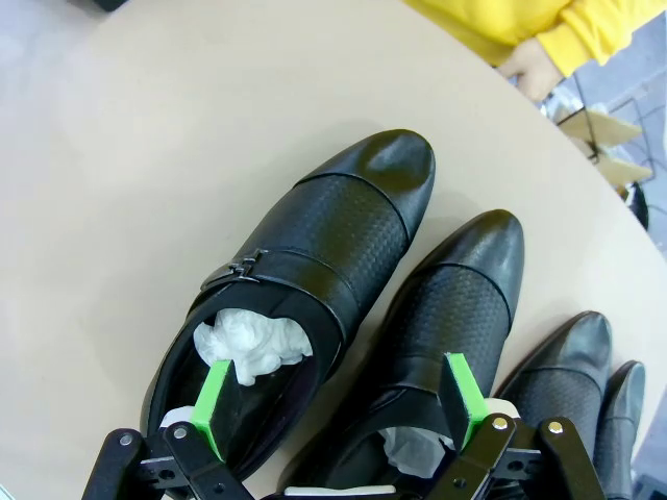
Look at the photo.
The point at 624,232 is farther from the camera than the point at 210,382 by 0.201 m.
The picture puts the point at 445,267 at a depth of 0.237 m.
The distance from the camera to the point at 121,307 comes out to 0.237 m.
